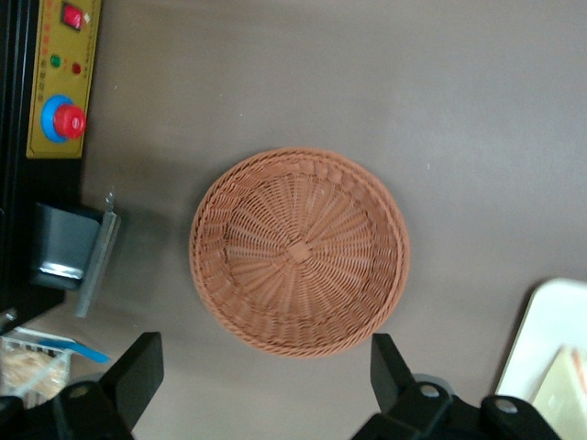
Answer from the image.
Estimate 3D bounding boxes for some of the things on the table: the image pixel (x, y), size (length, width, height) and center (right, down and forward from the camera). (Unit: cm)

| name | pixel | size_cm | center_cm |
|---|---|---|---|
| round wicker basket | [294, 251] | [28.3, 28.3, 5.8] | [0.7, 4.6, 49.9] |

